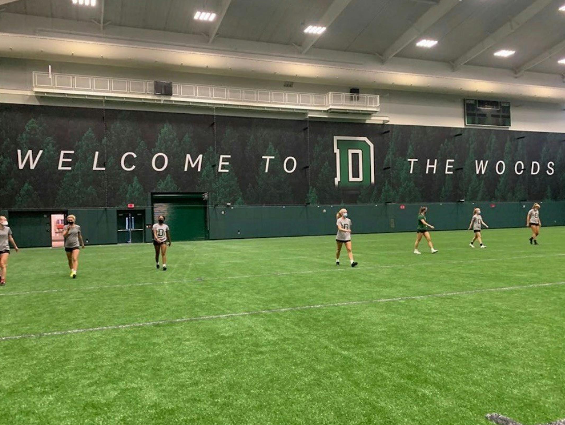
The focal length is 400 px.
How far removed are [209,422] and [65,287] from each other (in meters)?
8.41

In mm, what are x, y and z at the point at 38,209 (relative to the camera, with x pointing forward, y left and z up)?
(27171, 16688, 210)

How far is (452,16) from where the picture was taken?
3127cm

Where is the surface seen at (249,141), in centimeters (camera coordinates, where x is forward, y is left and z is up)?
(3284, 272, 573)

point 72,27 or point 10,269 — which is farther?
point 72,27

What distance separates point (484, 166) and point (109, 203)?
34473 mm

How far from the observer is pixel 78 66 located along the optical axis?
28047 mm

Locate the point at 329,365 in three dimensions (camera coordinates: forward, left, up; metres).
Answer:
(4.31, -0.50, -1.63)

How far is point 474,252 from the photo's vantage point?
53.1 ft

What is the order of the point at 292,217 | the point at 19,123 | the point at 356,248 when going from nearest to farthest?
1. the point at 356,248
2. the point at 19,123
3. the point at 292,217

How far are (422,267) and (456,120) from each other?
32.1 m

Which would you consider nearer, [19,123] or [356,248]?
[356,248]

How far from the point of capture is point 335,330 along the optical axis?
564 cm

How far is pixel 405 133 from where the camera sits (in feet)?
123

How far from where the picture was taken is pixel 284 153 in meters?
33.9

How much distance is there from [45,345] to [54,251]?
20906mm

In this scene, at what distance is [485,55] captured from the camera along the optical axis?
36628mm

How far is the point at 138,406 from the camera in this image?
3.38 m

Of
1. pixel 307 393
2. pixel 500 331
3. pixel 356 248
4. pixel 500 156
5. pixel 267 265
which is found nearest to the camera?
pixel 307 393

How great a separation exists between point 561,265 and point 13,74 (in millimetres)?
32054

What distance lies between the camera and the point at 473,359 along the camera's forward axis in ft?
14.4

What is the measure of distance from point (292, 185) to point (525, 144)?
25.3m

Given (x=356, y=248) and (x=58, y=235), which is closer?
(x=356, y=248)
